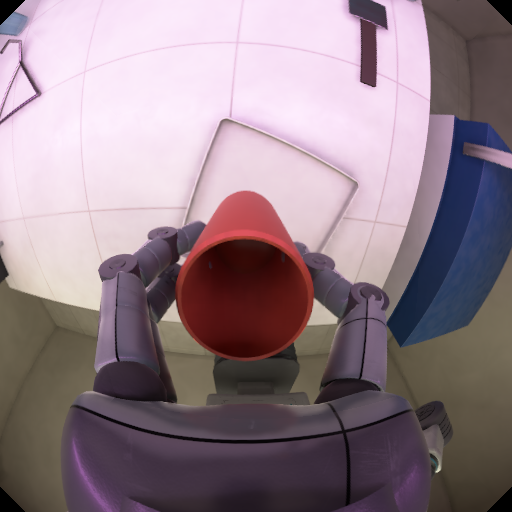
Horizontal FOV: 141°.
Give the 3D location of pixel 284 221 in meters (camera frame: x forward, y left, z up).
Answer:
(0.367, -0.051, 0.062)

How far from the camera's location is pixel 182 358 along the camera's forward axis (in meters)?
1.88

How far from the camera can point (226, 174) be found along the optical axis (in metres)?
0.32

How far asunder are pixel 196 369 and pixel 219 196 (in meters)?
1.98

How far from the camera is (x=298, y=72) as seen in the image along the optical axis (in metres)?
0.24

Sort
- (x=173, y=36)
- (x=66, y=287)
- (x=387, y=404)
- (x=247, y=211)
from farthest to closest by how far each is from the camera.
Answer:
(x=66, y=287) > (x=173, y=36) > (x=247, y=211) > (x=387, y=404)

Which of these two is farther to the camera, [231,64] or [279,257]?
[231,64]

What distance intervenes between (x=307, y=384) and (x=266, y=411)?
2.15m

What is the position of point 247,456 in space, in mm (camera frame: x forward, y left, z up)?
(19, 1, -28)

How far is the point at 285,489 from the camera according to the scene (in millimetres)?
14

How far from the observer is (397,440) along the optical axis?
20mm

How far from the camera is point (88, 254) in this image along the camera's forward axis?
381 mm

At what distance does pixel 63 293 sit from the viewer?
0.44 m

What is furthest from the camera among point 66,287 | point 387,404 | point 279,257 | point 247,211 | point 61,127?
point 66,287

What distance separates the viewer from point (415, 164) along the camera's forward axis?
0.31 m

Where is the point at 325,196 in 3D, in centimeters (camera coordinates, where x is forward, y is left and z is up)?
(34.6, -12.4, 10.6)

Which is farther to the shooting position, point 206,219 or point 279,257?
point 206,219

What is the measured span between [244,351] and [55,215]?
0.54m

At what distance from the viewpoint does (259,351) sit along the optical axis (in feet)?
0.33

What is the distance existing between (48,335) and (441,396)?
448.8 centimetres

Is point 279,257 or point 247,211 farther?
point 279,257

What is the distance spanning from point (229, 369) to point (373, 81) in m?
0.87

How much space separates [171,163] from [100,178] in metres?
0.16
